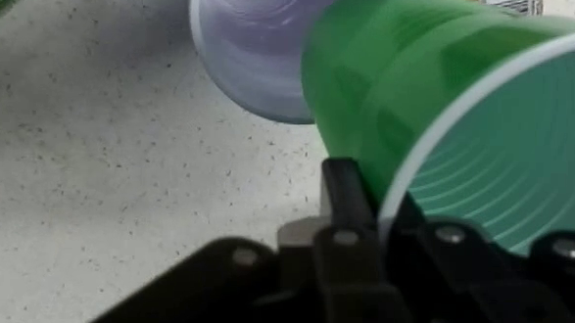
Please report the distance between the lens and the green cup at pixel [399, 61]. In cm, please. Somewhere near 16.7 cm.
What's the distance to the spot at pixel [132, 236] from the camera position, in cm? Looks like 42.9 cm.
quick check: the spot at pixel [542, 6] or the spot at pixel [478, 47] closer to cam? The nearer one is the spot at pixel [478, 47].
Which lies at a shorter distance from the camera: the spot at pixel [499, 301] or the spot at pixel [247, 165]? The nearer one is the spot at pixel [499, 301].
How big is the depth gap between the spot at pixel [219, 185] and the spot at pixel [384, 304], in cm? Roughly 32.3 cm farther from the camera.
Length of the straight line joining the green cup at pixel [399, 61] and the spot at pixel [247, 165], in cm? Looks like 26.5 cm.
